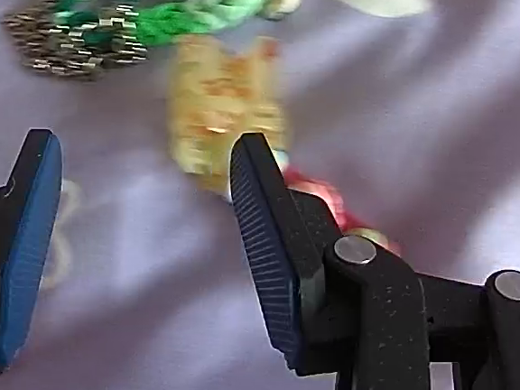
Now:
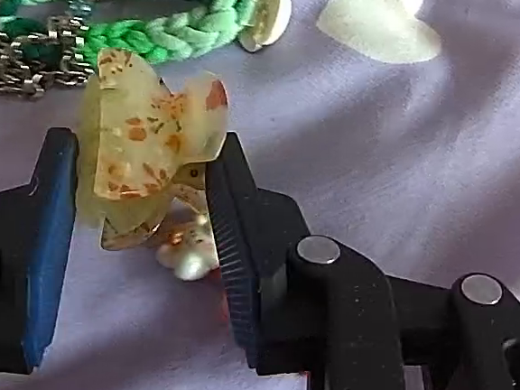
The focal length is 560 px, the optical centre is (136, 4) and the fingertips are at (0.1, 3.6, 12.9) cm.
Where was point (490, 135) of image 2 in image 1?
[478, 68]
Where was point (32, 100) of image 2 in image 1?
[93, 80]
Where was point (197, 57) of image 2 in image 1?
[229, 28]
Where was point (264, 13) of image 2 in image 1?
out of view
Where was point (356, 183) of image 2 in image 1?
[364, 118]
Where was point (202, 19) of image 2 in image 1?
out of view
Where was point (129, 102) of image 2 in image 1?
[203, 68]
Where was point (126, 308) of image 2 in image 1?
[188, 238]
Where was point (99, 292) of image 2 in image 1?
[164, 227]
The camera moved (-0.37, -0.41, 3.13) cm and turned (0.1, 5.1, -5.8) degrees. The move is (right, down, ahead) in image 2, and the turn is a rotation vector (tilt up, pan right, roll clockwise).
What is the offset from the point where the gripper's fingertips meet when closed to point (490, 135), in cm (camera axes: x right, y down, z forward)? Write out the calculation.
Match in image 1: (478, 68)
Lens distortion: too large to triangulate
Depth by eye ~ 11.3 cm
Right of the camera ~ 8.6 cm
Down from the camera ~ 3.2 cm
From the fingertips = (right, down, depth) - fingertips = (8.6, 3.2, 11.3) - (0.1, 3.6, 12.9) = (8.5, -0.4, -1.6) cm
Between the fingers? no
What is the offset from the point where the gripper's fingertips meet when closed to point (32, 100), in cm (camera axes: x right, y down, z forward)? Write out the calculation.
Match in image 1: (93, 80)
Lens distortion: too large to triangulate
Depth by eye ~ 16.7 cm
Right of the camera = (x - centre x) * depth / focal length = (32 - 136) * 16.7 / 560 = -3.1 cm
Down from the camera = (y - centre y) * depth / focal length = (100 - 4) * 16.7 / 560 = 2.9 cm
From the fingertips = (right, down, depth) - fingertips = (-3.1, 2.9, 16.7) - (0.1, 3.6, 12.9) = (-3.2, -0.7, 3.8) cm
Between the fingers? no
